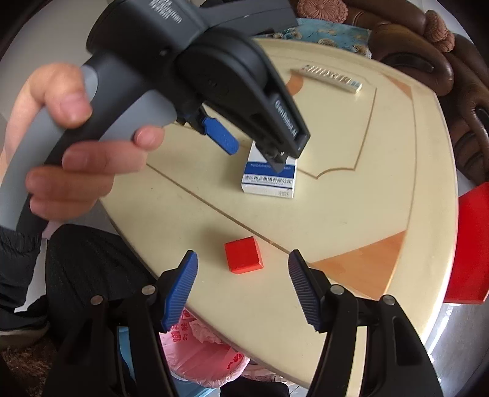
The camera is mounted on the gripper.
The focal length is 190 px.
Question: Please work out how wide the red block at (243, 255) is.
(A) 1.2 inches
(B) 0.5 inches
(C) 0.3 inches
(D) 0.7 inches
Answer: A

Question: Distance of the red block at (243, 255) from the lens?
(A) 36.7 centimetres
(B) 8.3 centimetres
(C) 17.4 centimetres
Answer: C

